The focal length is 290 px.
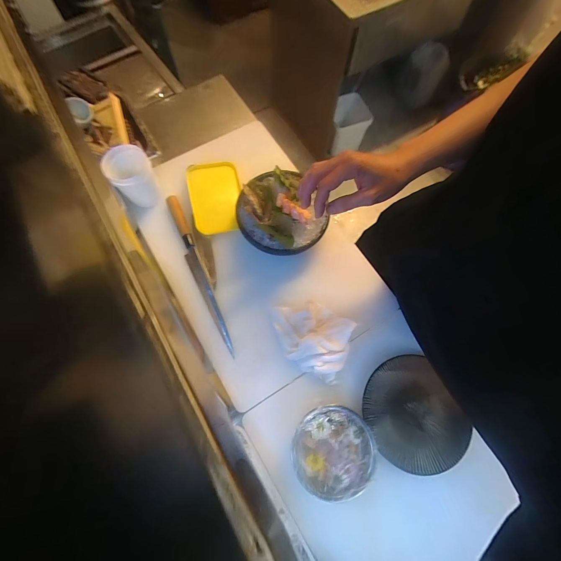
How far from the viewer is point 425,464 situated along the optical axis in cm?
50.9

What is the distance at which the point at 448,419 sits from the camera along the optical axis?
1.753 ft

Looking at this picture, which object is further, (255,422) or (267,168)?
(267,168)

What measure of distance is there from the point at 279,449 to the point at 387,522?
0.229 meters

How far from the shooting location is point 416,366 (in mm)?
562

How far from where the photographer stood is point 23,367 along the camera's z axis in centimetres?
39.7

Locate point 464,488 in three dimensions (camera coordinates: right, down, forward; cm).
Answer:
(33.8, 38.2, 53.6)

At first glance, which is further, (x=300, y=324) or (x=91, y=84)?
(x=91, y=84)

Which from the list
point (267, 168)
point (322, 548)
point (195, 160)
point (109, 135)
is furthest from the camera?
point (267, 168)

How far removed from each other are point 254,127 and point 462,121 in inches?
20.88

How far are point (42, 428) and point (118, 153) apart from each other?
51.8 centimetres

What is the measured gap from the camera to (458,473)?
0.546 meters

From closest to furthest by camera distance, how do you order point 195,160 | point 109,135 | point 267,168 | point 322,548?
point 322,548 < point 109,135 < point 195,160 < point 267,168

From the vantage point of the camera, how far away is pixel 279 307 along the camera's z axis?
0.601 meters

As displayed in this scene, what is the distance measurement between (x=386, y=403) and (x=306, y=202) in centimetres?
39.7

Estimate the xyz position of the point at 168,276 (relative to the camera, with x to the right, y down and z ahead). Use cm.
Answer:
(-24.1, -0.9, 62.7)

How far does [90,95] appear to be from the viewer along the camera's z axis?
717 mm

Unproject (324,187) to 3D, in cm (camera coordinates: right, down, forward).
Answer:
(6.0, -12.8, 40.2)

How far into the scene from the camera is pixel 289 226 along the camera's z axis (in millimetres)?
605

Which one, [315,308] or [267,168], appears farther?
[267,168]

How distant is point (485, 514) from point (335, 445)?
30.6cm

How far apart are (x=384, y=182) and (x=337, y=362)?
331 millimetres

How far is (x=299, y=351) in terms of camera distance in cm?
56.4
